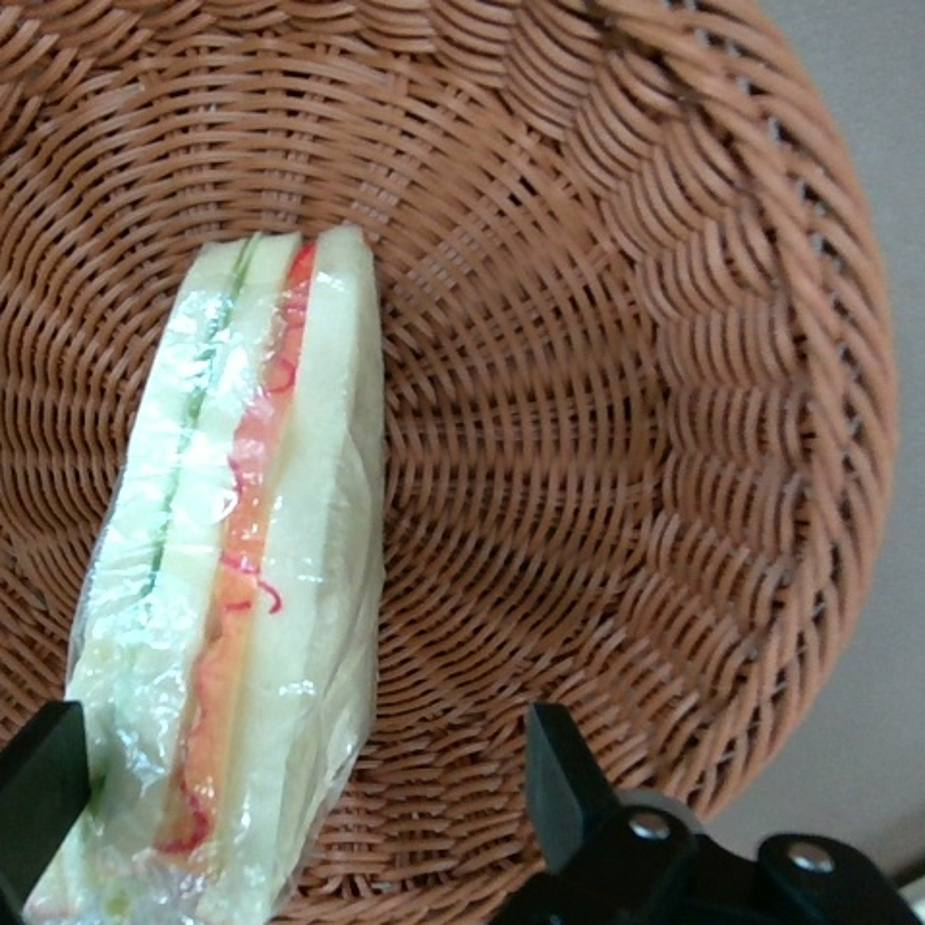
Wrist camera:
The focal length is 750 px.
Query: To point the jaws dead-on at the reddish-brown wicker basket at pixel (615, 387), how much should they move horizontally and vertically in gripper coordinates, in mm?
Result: Shift 78mm to the right and 69mm up.
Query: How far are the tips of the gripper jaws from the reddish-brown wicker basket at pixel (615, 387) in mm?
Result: About 114mm straight-line.
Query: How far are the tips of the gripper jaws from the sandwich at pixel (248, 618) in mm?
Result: About 33mm straight-line.
